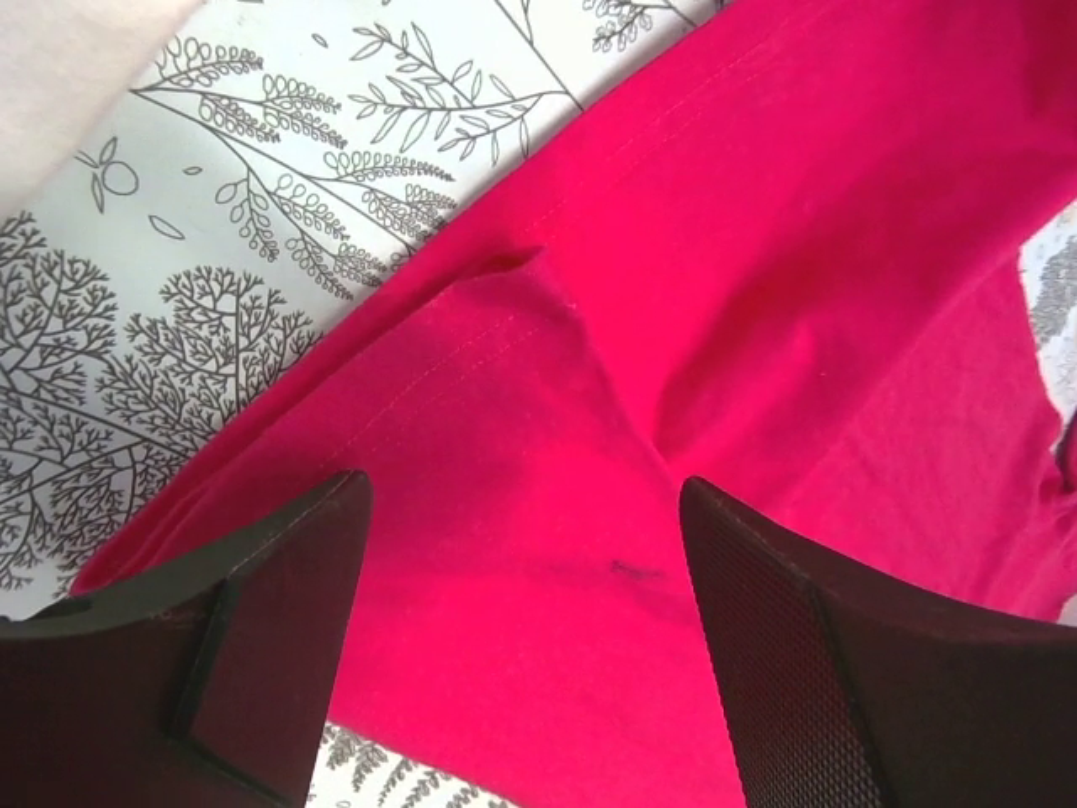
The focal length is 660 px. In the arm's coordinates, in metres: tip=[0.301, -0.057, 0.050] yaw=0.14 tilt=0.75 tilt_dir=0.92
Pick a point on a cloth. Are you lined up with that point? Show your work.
Cloth: at (525, 403)
Where the gripper would land if lowered straight down: (463, 448)
Gap right in the picture ~ 0.018 m
Gap up in the picture ~ 0.010 m
Picture right, in the arm's axes = (cos(yaw), sin(yaw)) = (cos(0.14), sin(0.14)) = (0.990, 0.140)
Picture up, in the arm's axes = (-sin(yaw), cos(yaw)) = (-0.140, 0.990)
Move = gap right * picture right + gap up * picture up = 0.018 * (0.990, 0.140) + 0.010 * (-0.140, 0.990) = (0.016, 0.012) m
Goal = tip + move = (0.301, -0.057) + (0.016, 0.012) = (0.317, -0.045) m
Distance to move = sqrt(0.016**2 + 0.012**2) = 0.02000 m
Lined up (within 0.02 m)? 0.02000 >= 0.02, so no
